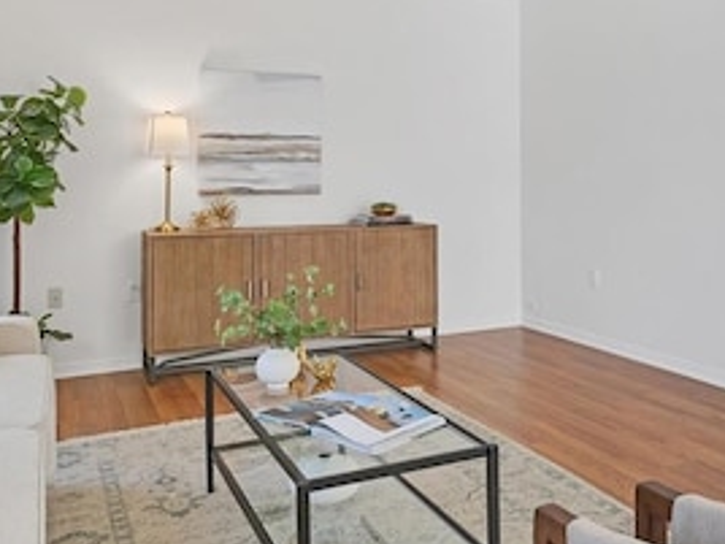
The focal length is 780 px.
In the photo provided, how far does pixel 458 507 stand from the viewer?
9.07 feet

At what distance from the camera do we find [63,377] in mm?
4683

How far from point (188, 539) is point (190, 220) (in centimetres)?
256

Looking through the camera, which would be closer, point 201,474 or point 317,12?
point 201,474

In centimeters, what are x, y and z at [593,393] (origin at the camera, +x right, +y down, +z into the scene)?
(123, 63, 409)

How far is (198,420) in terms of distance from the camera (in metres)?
3.80

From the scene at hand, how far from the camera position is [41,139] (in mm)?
4036

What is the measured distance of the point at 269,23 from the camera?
16.2ft

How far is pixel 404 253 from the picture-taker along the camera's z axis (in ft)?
16.6

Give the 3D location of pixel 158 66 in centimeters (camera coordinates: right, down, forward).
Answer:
(-121, -126, 472)

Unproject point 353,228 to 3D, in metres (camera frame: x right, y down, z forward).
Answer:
(-0.04, -0.29, 4.94)

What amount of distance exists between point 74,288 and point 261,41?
185 cm

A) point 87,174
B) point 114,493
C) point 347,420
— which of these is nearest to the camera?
point 347,420

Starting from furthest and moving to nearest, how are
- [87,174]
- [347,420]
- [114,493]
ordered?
1. [87,174]
2. [114,493]
3. [347,420]

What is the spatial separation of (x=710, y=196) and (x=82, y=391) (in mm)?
3552

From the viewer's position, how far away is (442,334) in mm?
5555

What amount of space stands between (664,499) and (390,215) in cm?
396

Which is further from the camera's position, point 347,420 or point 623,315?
point 623,315

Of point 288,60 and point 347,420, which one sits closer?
point 347,420

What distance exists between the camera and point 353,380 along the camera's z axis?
2.76 metres

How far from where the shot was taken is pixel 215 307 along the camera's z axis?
4.59 meters

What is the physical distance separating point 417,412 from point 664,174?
2790 mm

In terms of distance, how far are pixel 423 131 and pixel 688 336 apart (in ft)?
7.45
